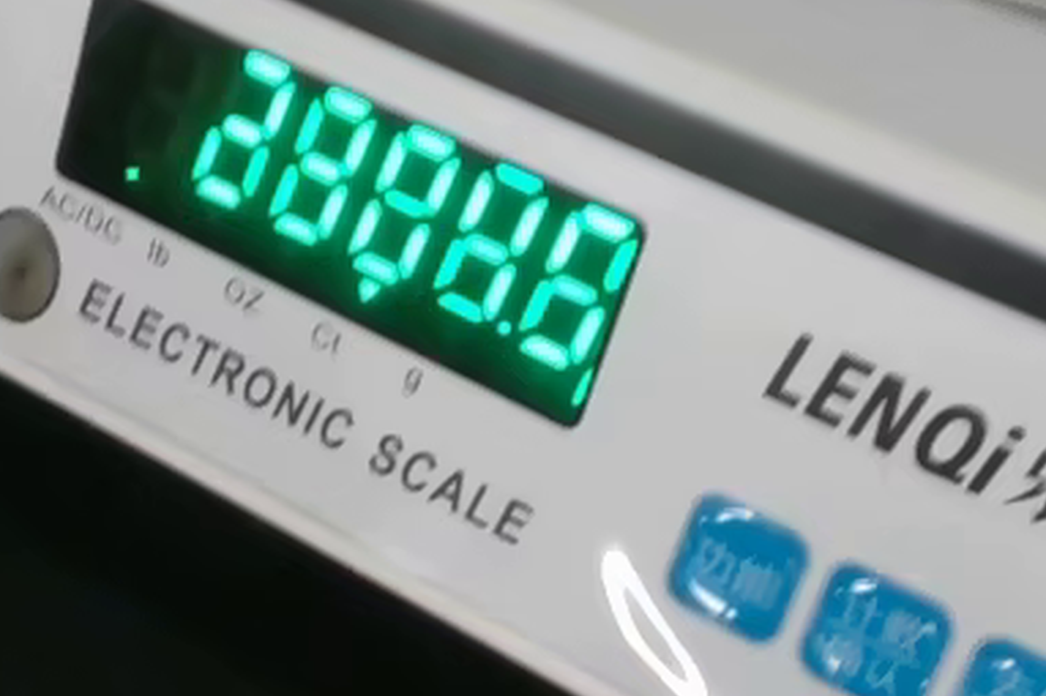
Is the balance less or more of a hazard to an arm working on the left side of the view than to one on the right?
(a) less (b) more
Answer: (a) less
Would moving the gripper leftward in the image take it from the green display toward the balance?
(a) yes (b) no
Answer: (b) no
